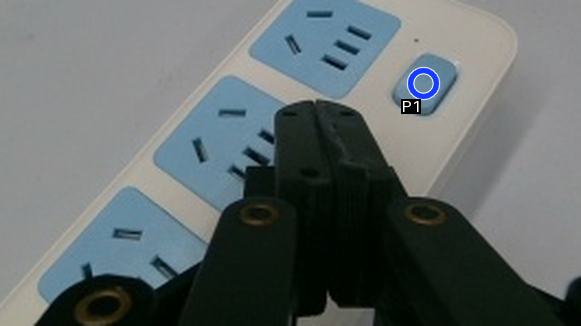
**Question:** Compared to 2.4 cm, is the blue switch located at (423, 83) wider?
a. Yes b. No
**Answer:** b. No

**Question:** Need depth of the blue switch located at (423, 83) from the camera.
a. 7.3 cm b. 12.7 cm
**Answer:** b. 12.7 cm

